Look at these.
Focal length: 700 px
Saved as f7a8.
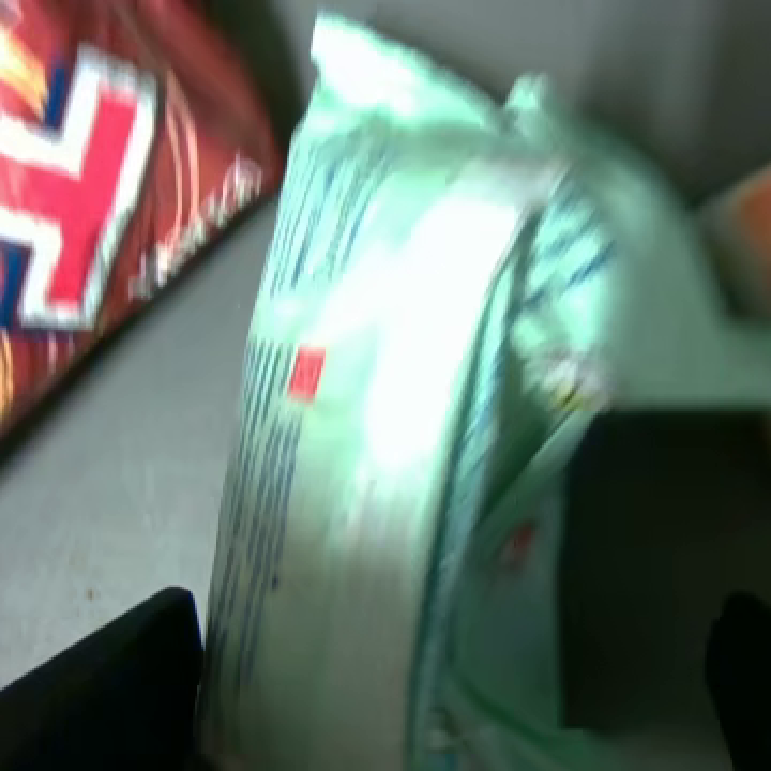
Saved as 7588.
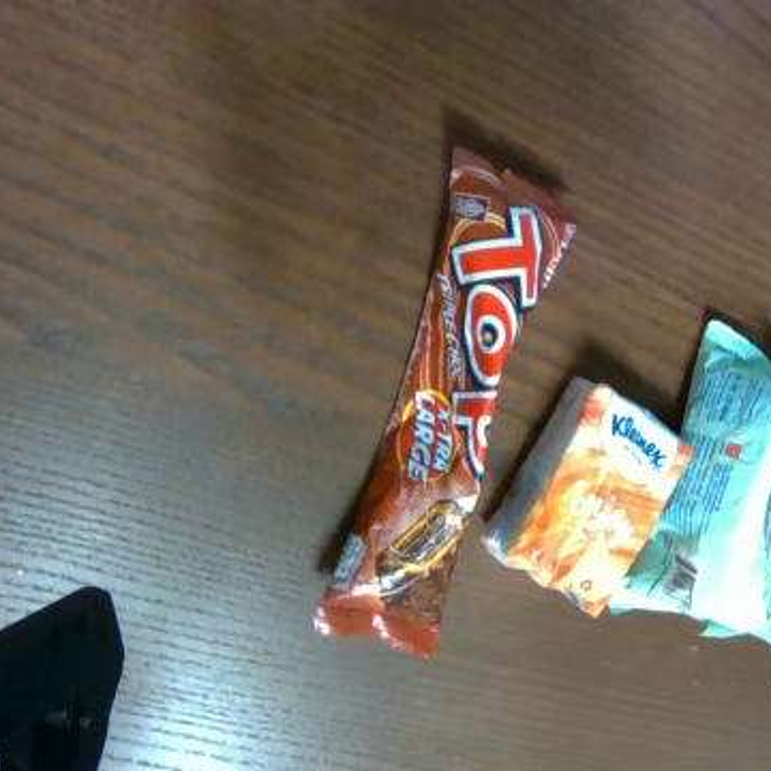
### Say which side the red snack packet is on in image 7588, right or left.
right

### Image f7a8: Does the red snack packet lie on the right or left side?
left

